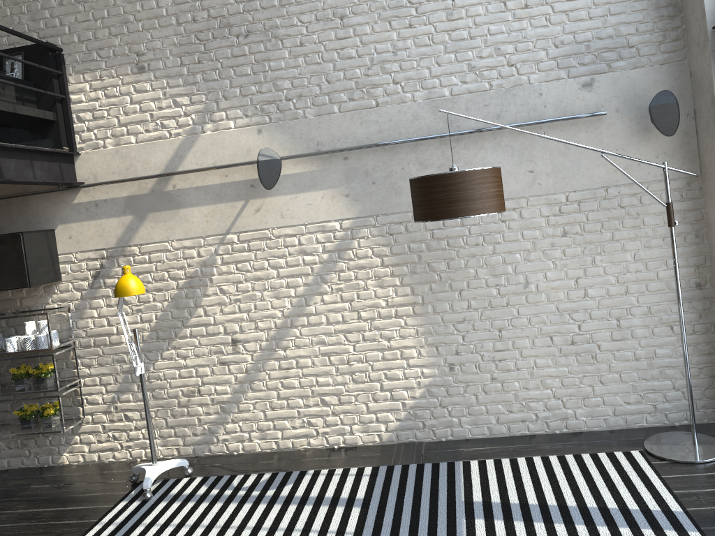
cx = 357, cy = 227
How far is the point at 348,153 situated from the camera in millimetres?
4583

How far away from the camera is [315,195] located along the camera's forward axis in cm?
464

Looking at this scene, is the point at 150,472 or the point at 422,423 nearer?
the point at 150,472

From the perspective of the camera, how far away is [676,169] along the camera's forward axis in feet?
12.9

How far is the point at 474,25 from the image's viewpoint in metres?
4.41

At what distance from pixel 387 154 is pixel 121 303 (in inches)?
87.4

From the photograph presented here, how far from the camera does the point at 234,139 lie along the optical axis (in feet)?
15.4

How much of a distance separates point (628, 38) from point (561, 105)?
0.63 meters

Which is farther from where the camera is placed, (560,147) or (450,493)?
(560,147)

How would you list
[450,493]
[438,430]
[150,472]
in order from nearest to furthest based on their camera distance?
[450,493] < [150,472] < [438,430]

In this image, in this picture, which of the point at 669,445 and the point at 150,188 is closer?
the point at 669,445

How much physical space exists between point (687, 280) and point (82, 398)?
4672 mm

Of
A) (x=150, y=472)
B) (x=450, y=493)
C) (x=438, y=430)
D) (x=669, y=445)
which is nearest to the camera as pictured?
(x=450, y=493)

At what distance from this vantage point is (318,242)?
4654 mm

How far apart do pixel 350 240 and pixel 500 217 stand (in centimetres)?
110

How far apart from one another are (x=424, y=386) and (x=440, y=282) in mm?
794

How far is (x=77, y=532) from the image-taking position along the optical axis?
152 inches

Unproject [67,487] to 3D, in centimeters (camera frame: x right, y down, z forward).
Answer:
(-216, 193, 460)

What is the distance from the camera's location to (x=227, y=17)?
467 centimetres

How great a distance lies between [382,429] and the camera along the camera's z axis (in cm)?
465

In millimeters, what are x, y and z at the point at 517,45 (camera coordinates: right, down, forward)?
(1132, -1292, 4365)

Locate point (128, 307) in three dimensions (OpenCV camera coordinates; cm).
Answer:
(-182, 63, 491)

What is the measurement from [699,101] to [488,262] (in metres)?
1.76
